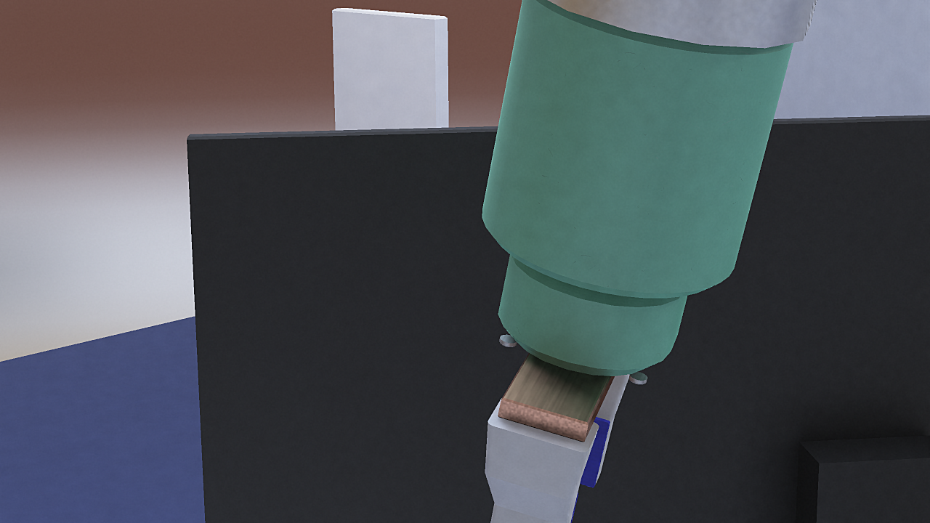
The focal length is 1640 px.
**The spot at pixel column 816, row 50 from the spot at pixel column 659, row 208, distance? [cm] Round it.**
434cm

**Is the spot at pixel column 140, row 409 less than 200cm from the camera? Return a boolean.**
false

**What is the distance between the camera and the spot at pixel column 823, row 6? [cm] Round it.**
457cm

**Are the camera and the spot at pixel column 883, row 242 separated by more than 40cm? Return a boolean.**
true

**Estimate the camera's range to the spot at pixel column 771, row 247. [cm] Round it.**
64cm

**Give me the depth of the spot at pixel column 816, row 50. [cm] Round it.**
461cm

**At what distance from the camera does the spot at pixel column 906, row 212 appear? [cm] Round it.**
65cm

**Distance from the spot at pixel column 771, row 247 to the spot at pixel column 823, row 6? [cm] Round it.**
408cm

